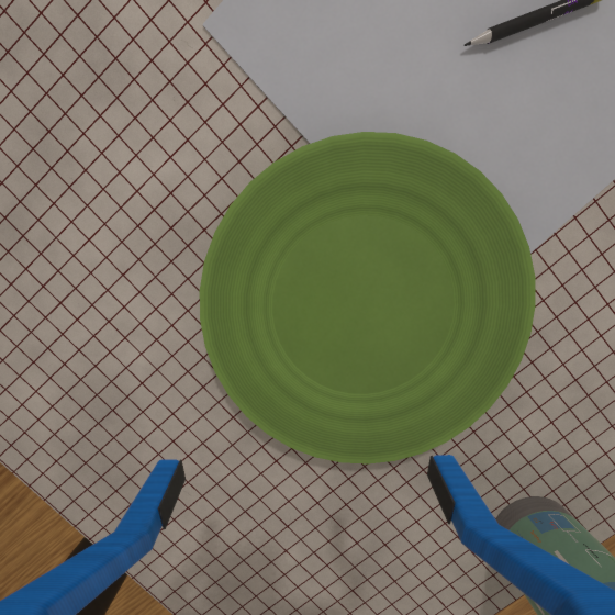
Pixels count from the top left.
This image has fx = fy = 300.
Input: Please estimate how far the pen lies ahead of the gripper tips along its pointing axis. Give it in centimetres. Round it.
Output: 17 cm.
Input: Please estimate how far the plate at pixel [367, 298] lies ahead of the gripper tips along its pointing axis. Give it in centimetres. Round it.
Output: 14 cm.
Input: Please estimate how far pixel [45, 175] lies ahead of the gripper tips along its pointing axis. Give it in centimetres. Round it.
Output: 17 cm.
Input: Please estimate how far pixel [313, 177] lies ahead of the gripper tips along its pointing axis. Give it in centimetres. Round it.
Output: 14 cm.
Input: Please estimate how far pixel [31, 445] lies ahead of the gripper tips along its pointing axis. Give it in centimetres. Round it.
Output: 12 cm.
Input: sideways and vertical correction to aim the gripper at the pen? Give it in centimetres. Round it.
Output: Right: 15 cm, then up: 20 cm.
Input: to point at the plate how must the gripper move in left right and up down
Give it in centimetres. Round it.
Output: Right: 5 cm, then up: 2 cm.
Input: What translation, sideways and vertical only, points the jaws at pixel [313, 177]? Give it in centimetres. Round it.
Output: Right: 1 cm, then up: 10 cm.
